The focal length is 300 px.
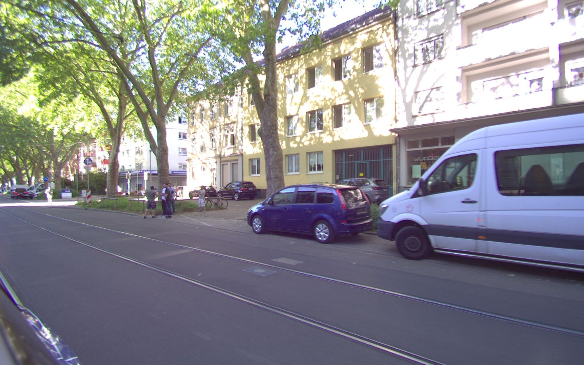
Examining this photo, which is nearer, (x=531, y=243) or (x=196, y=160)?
(x=531, y=243)

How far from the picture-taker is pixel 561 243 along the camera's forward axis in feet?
15.2

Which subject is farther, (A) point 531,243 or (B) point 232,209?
(B) point 232,209

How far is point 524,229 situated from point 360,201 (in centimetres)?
374

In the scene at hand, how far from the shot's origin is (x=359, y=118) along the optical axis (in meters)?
22.2

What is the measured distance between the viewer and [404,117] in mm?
20012

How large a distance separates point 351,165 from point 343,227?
724 inches

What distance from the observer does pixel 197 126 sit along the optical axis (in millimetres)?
38533

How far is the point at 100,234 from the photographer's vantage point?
32.1 feet

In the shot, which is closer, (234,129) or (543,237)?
(543,237)

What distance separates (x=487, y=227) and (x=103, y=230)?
448 inches

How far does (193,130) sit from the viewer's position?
129 feet

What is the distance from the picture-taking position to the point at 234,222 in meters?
12.9

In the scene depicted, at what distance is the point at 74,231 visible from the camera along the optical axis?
10.4 m

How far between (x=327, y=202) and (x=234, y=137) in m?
30.8

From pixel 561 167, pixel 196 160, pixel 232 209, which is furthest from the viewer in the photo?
pixel 196 160

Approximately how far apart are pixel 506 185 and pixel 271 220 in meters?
6.10

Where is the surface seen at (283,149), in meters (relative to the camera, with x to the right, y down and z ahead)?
(-0.20, -1.37, 13.40)

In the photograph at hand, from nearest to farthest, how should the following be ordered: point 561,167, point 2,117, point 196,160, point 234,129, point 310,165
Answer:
point 561,167
point 310,165
point 234,129
point 196,160
point 2,117

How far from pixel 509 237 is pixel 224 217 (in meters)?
11.6

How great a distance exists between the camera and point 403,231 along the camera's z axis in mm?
6854

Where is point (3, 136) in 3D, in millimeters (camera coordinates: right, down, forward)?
(-40540, -6254, 43313)

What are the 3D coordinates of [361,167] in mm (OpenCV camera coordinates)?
(6538, -1186, 26804)
